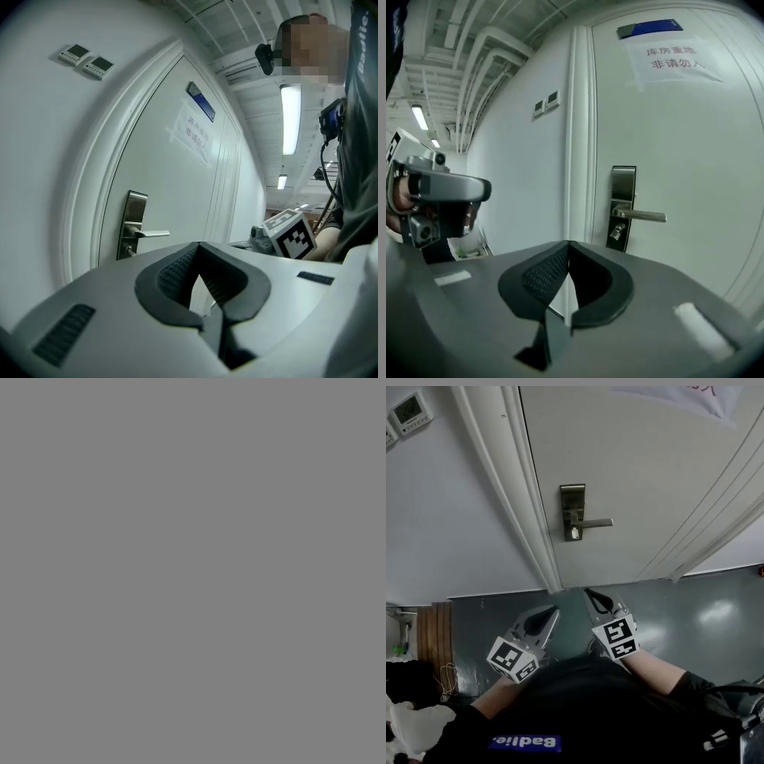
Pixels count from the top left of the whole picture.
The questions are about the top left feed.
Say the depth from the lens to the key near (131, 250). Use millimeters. 343 mm or so.
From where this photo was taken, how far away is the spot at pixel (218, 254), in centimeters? Around 8 cm.
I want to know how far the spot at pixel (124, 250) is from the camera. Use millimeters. It's 328 mm away.
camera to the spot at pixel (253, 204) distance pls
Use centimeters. Depth: 183 cm.
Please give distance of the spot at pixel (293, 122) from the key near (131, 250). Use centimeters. About 173 cm, straight-line.
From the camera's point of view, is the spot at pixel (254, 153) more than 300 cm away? no
